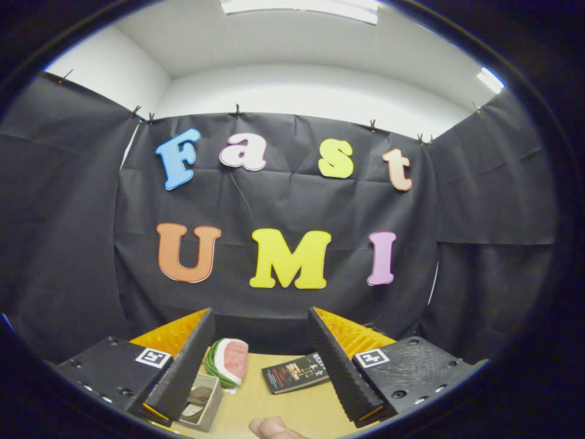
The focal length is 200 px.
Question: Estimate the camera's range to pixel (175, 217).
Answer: Around 843mm.

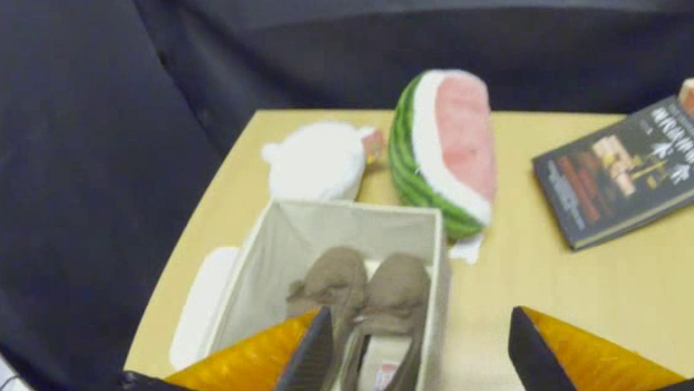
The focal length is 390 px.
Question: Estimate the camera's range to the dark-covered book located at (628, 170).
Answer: Around 439mm.

